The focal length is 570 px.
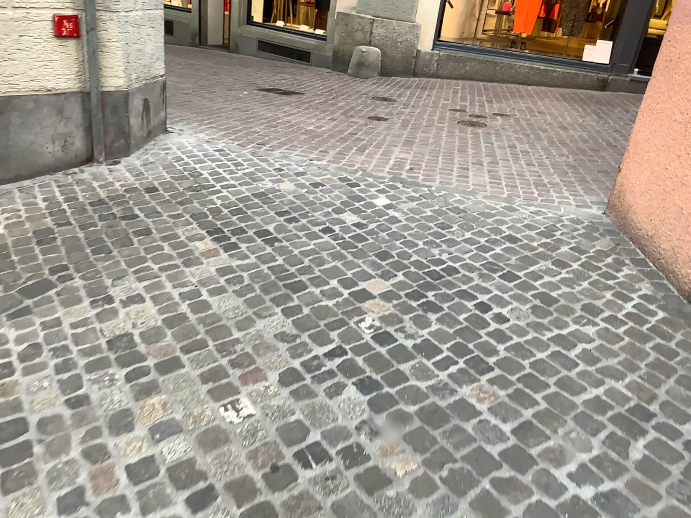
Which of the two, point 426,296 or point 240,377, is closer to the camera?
point 240,377

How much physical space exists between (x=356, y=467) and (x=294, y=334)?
67 centimetres

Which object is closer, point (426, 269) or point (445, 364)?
point (445, 364)

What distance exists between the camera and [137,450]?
1731mm

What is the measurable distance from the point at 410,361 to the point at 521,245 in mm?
1207

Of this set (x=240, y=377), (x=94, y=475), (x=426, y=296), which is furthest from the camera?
(x=426, y=296)

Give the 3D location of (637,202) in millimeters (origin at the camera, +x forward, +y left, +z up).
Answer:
(3035, -1572, 302)

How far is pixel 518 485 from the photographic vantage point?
1.65 metres

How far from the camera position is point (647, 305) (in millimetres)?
2547

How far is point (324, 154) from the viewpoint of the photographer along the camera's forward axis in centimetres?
421

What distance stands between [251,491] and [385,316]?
3.19 ft

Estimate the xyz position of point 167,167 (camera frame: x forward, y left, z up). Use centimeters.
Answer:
(375, 113, 60)

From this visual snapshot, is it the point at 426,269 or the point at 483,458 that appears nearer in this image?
the point at 483,458

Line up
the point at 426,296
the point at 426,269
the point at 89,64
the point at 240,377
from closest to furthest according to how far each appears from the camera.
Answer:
the point at 240,377
the point at 426,296
the point at 426,269
the point at 89,64

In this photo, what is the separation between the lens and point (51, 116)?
3420 millimetres

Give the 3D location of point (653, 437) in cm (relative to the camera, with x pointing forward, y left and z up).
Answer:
(185, -101, -57)

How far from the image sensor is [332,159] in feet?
13.5

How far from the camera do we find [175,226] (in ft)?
9.92

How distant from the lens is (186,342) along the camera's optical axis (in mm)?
2184

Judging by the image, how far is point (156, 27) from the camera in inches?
154

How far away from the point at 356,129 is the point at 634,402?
351 cm

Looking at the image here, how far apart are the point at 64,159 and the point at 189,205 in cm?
97

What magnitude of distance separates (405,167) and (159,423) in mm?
2716
